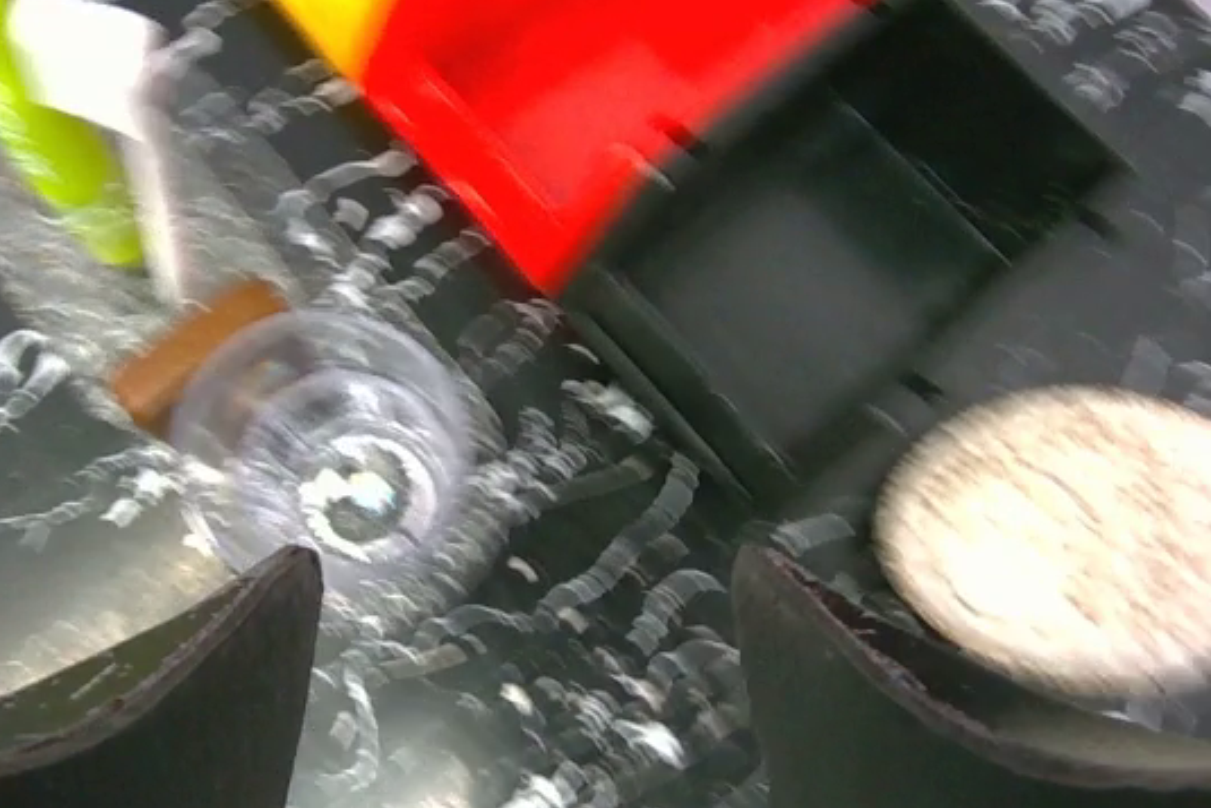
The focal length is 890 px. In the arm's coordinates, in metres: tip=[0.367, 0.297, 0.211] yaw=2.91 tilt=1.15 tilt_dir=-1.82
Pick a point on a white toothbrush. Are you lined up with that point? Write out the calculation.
White toothbrush: at (91, 62)
Where the gripper would land, going straight down: (519, 652)
Gap right in the picture ≈ -0.088 m
Gap up in the picture ≈ 0.103 m
Picture right, in the arm's axes = (cos(yaw), sin(yaw)) = (cos(2.91), sin(2.91)) = (-0.973, 0.230)
Picture up, in the arm's axes = (-sin(yaw), cos(yaw)) = (-0.230, -0.973)
Move = gap right × picture right + gap up × picture up = -0.088 × (-0.973, 0.230) + 0.103 × (-0.230, -0.973) = (0.062, -0.120) m
New position = tip + move = (0.367, 0.297) + (0.062, -0.120) = (0.429, 0.177) m
Length of the move = √(0.062² + (-0.120)²) = 0.135 m
Lined up (within 0.02 m)? 0.135 ≥ 0.02, so no
